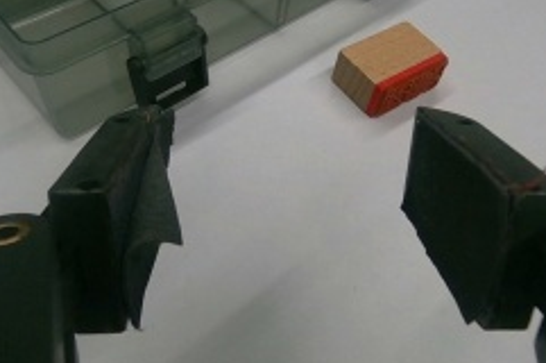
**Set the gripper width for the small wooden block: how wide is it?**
Best guess: 1.1 inches.

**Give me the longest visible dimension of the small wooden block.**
That's around 1.5 inches.

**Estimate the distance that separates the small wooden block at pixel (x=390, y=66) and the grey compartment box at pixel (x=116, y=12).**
Approximately 3.7 inches.

